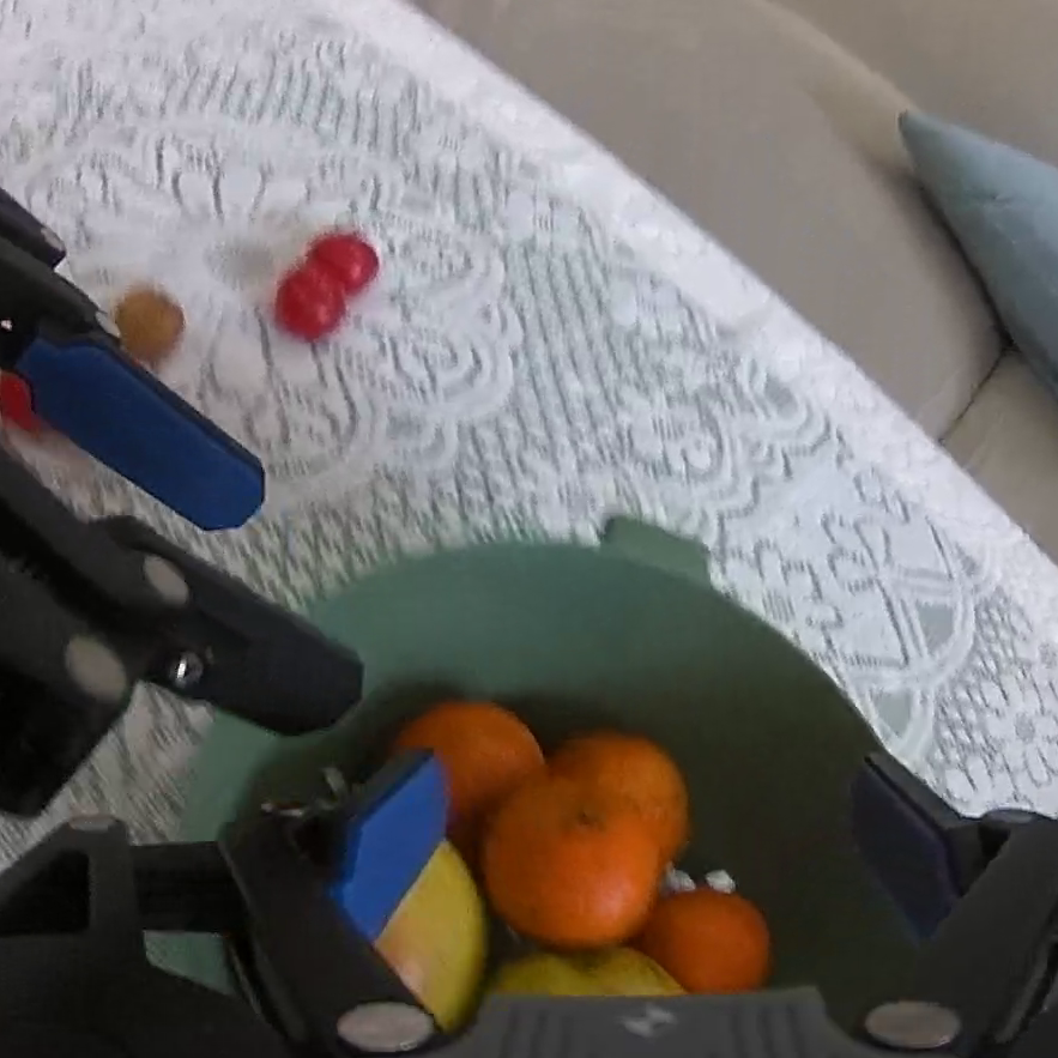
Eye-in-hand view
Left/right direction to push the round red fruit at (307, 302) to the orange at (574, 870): right.
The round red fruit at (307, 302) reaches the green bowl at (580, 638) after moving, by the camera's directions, 11.5cm to the right, 12.3cm down and 7.4cm back.
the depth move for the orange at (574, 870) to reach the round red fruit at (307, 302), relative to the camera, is farther
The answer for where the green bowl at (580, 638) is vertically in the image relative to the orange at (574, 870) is up.
